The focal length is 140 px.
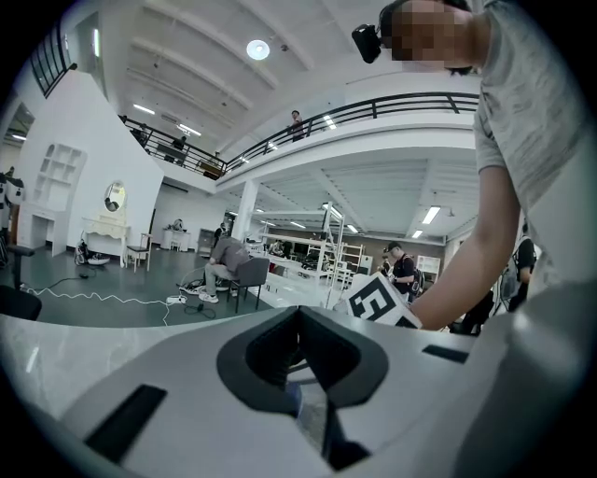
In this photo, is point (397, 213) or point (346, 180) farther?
point (397, 213)

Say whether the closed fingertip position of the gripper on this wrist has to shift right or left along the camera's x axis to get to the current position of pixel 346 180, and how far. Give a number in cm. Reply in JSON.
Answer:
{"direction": "right", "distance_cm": 105.5}

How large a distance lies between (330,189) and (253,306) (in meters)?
2.840

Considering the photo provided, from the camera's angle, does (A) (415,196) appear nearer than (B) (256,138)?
Yes

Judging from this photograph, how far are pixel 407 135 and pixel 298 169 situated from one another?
1.742m

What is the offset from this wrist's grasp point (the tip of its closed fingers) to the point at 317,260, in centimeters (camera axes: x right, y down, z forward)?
(29.5, 28.1, 193.7)

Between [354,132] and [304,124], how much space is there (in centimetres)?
158.4

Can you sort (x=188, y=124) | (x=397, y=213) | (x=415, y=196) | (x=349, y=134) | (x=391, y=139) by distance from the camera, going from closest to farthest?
(x=391, y=139) < (x=349, y=134) < (x=415, y=196) < (x=397, y=213) < (x=188, y=124)

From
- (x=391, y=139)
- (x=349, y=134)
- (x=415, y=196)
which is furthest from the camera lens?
(x=415, y=196)

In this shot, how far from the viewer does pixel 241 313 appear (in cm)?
171.5

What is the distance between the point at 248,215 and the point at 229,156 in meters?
5.755

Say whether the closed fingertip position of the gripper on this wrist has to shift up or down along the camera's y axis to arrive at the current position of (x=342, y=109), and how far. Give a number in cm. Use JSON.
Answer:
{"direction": "up", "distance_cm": 247.7}

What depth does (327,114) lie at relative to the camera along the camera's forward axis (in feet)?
7.261

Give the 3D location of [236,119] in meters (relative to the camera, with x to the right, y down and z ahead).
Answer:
(-2.688, -5.219, 4.860)

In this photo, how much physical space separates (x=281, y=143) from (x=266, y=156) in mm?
688

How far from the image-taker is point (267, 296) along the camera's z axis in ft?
9.342

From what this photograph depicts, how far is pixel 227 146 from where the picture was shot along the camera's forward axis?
530.5 cm

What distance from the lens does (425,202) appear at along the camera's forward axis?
2.367 meters

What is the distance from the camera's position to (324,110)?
357.1cm

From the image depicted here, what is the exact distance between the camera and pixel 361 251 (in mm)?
5246

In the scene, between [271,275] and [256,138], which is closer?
[271,275]

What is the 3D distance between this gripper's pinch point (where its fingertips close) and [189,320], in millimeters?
1853

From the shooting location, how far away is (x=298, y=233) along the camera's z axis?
6.511m

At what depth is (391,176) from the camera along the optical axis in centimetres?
223.5

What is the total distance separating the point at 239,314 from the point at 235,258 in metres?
0.769

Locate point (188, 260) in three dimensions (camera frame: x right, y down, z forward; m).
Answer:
(-3.345, 0.698, 3.690)

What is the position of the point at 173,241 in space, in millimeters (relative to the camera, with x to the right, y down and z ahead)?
(-4686, 147, 4291)
